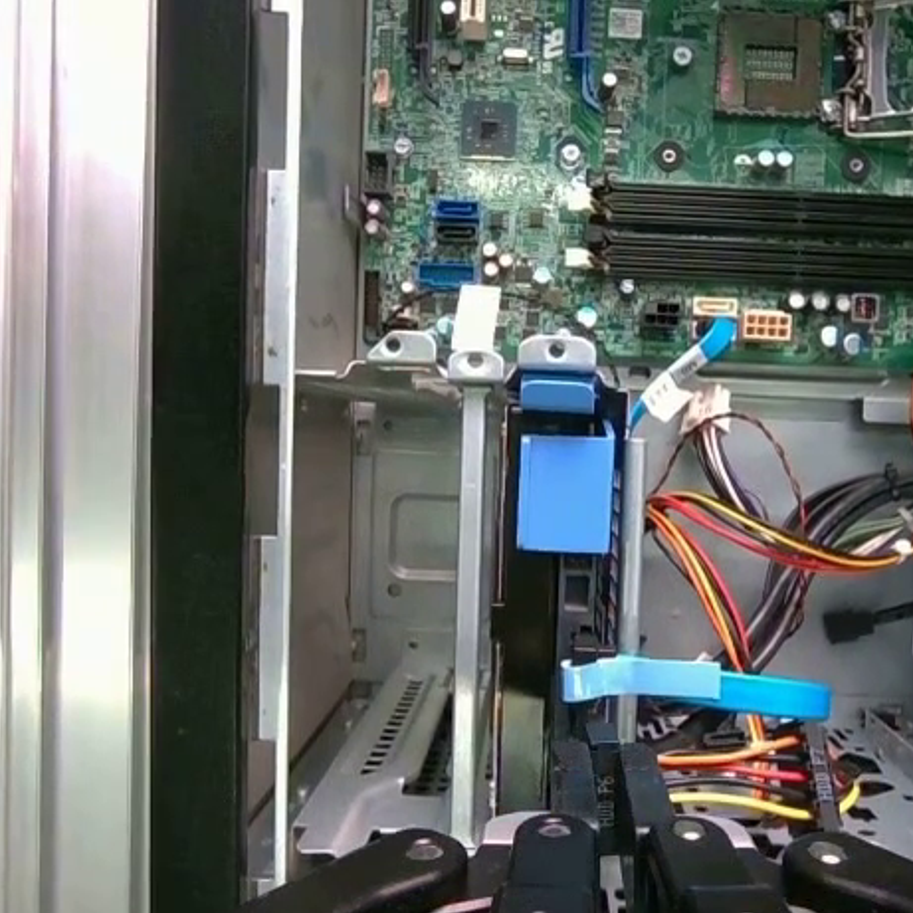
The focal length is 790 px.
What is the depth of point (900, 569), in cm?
33.0
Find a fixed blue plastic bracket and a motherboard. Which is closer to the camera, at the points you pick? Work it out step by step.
Fixed blue plastic bracket: at (694, 682), depth ≈ 17.7 cm
Motherboard: at (636, 161), depth ≈ 30.8 cm
Comparison: 17.7 < 30.8
Closer to the camera: fixed blue plastic bracket
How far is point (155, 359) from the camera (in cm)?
15.6
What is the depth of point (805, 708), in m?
0.170
